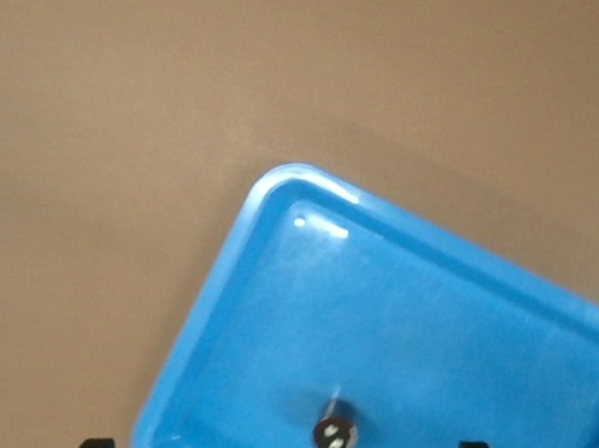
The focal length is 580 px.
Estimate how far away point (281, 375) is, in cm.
44.1
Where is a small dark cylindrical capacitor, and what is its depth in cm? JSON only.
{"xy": [336, 430], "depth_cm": 39.1}
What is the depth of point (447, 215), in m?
0.43
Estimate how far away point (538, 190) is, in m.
0.42
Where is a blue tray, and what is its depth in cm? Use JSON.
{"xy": [336, 293], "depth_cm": 43.6}
